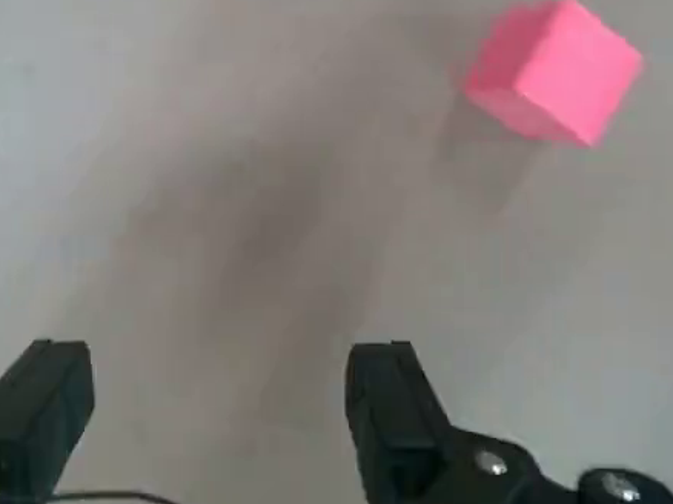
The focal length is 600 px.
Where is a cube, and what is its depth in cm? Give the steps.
Location: (552, 72)
Opposite edges: (492, 33), (617, 107)
Span in the image = √((617 − 492)² + (107 − 33)²) = 145 px
Real span ≈ 8.3 cm
Depth = focal length × real span ÷ span in the image = 600 × 8.3 ÷ 145 = 34.3 cm
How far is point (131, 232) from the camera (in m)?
0.338
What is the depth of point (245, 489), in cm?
37.3
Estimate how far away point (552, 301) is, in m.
0.413
